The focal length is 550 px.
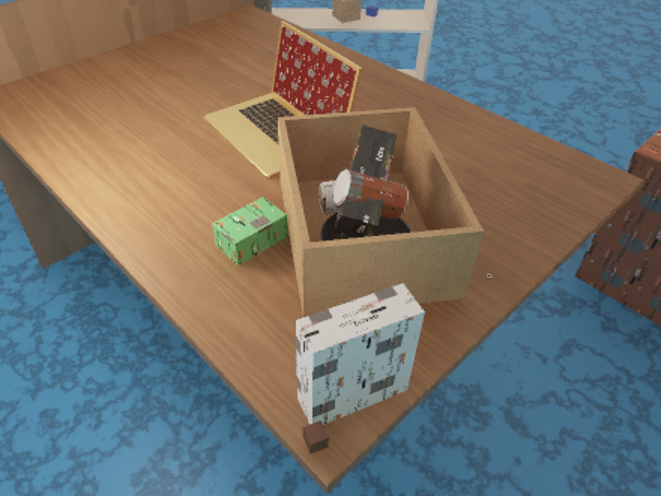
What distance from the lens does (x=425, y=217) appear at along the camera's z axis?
115.7cm

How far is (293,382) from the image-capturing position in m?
0.89

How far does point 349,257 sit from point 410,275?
12.7cm

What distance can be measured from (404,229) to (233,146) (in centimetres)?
52.1

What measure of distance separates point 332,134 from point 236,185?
0.828 feet

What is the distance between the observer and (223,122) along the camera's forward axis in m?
1.42

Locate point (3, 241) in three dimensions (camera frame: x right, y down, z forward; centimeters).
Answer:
(-127.2, -2.6, 209.8)

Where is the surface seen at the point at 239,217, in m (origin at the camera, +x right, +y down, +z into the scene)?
(-0.180, -0.061, 1.085)

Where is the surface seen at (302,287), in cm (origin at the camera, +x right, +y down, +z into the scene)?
(-4.7, 6.8, 94.3)

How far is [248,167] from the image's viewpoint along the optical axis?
1.30 metres

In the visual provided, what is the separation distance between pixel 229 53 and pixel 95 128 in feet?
1.77

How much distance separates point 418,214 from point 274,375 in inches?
19.40

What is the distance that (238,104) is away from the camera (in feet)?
4.89

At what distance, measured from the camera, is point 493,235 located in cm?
115.8

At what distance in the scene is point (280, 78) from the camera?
1489 mm

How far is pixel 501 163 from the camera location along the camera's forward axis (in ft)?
4.41

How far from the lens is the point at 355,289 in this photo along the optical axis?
961 millimetres

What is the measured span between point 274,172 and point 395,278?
1.509 feet
